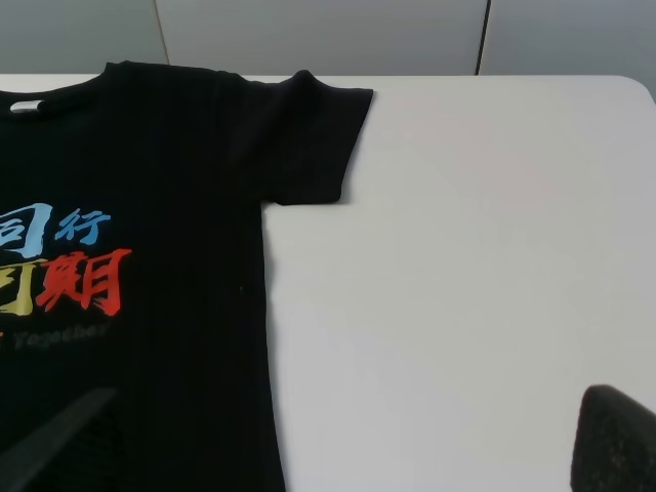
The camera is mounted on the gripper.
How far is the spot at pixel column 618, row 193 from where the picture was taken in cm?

Roughly 52.0 centimeters.

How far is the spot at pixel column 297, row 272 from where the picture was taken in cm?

Roughly 47.0 centimeters.

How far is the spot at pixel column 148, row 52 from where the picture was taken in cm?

Roughly 70.9 centimeters.

